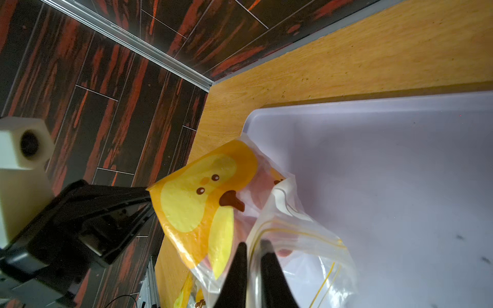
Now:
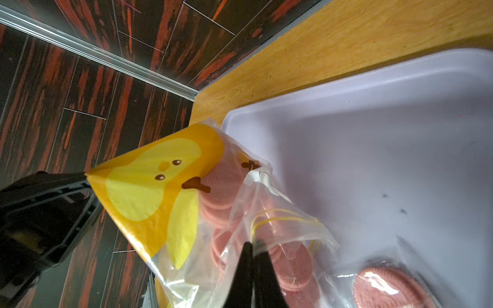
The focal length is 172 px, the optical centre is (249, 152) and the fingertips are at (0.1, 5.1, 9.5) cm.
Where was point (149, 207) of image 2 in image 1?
[193, 220]
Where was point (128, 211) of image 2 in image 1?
[176, 223]
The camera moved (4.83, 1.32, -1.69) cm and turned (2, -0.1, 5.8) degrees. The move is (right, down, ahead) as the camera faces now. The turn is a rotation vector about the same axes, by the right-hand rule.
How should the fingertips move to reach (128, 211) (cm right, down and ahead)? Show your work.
In image 1: (176, 223)
Lens distortion: small
With the camera's turn undone = (176, 223) rotated by (-2, 0.1, -5.8) degrees = (183, 237)
Parallax in x = 183 - 128 = 55 px
Pixels from centre = 183 - 249 = -66 px
Depth = (focal length · move right - pixels from centre · move ahead) / parallax = (172 · 4.83 - (-66) · (-1.69)) / 55 = (830.76 - 111.54) / 55 = 719.22 / 55 = 13.1 cm
Right of the camera ≈ -9.3 cm
Down from the camera ≈ 4.2 cm
Offset = (right, down, depth) - fingertips = (-9.3, 4.2, 13.1) - (0.1, 5.1, 9.5) = (-9.4, -0.9, 3.6) cm
Between the fingers? no
